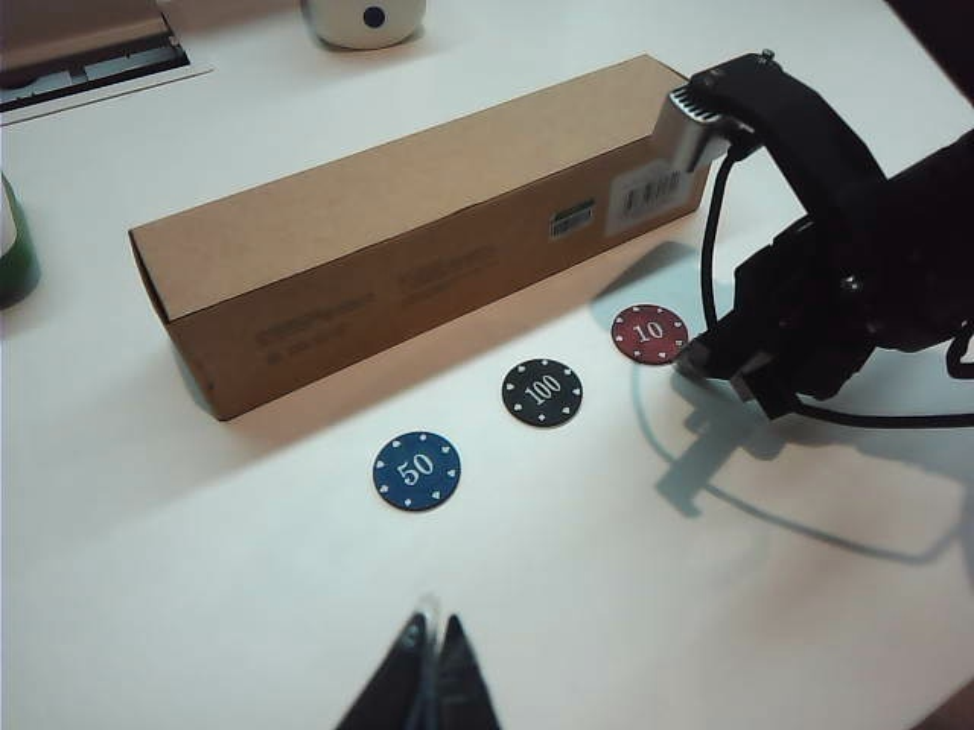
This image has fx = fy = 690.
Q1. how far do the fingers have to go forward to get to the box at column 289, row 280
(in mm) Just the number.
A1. 199

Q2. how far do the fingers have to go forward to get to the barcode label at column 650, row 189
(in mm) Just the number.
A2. 308

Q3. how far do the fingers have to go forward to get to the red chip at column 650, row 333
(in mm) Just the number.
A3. 250

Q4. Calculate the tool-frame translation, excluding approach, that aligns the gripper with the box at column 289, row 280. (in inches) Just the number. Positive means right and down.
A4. (-3.1, 1.0)

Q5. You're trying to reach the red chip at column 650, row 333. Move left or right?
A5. right

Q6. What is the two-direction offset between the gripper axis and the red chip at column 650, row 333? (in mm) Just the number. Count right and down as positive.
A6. (83, 76)

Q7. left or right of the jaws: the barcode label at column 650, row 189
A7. right

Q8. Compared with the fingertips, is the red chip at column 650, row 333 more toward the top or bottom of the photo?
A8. top

